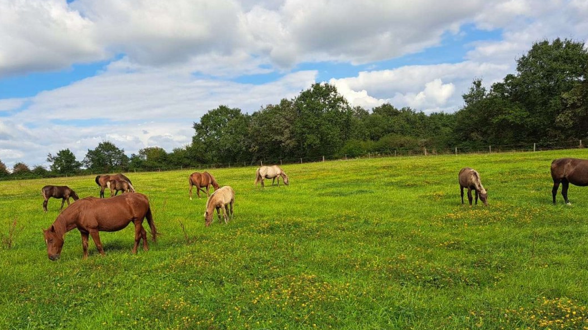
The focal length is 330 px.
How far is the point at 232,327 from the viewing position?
511cm

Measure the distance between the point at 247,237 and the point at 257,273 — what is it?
121 inches

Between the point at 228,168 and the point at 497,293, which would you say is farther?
the point at 228,168

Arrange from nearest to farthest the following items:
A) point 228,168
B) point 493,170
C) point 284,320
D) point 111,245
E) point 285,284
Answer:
point 284,320, point 285,284, point 111,245, point 493,170, point 228,168

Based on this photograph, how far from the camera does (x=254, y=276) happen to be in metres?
7.16

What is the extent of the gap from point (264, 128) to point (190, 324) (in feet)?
224

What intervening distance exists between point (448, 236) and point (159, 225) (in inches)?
400

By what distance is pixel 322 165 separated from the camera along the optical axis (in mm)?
52110

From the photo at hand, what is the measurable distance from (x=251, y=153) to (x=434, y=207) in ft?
215

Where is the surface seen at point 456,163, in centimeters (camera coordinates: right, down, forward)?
(1606, -14, 3414)

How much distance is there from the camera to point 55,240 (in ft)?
27.4

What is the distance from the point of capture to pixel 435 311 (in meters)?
5.61

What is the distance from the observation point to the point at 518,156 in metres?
37.3

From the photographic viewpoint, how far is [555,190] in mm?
14097

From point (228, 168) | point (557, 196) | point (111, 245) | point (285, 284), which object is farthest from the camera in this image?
point (228, 168)

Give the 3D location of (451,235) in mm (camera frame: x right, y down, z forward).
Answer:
(4613, 2096, 10042)

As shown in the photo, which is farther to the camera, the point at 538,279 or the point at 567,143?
the point at 567,143

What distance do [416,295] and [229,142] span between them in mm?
72899

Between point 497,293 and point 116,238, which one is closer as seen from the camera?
point 497,293

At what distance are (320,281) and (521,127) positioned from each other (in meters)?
63.3

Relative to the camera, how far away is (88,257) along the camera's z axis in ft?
27.7

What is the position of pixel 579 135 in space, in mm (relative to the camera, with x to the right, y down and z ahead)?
(41592, -4197, 51401)

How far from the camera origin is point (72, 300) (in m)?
6.04
